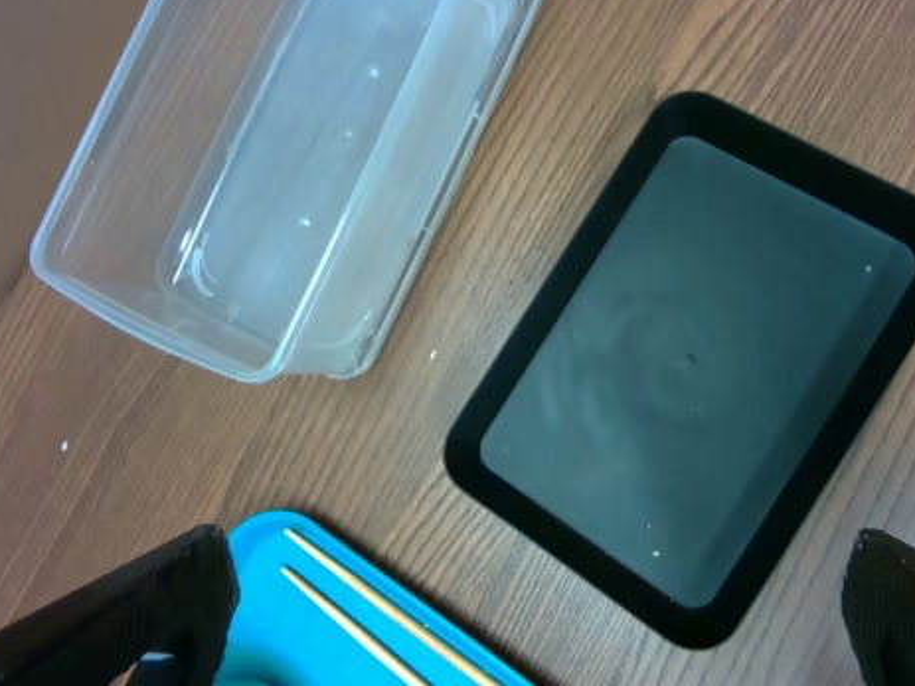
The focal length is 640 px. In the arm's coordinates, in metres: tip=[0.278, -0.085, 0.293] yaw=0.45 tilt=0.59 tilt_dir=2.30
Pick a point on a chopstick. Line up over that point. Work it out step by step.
Chopstick: at (311, 548)
Where the gripper would land: (628, 452)
Error right in the picture: about -0.206 m
Error up in the picture: about -0.065 m
Picture right, in the arm's axes = (cos(yaw), sin(yaw)) = (cos(0.45), sin(0.45)) = (0.900, 0.435)
Picture up, in the arm's axes = (-sin(yaw), cos(yaw)) = (-0.435, 0.900)
Move = error right * picture right + error up * picture up = -0.206 * (0.900, 0.435) + (-0.065) * (-0.435, 0.900) = (-0.157, -0.148) m
New position = tip + move = (0.278, -0.085) + (-0.157, -0.148) = (0.121, -0.233) m
Distance to move = sqrt((-0.157)^2 + (-0.148)^2) = 0.216 m
Lined up to begin with (within 0.02 m)? 0.216 >= 0.02, so no
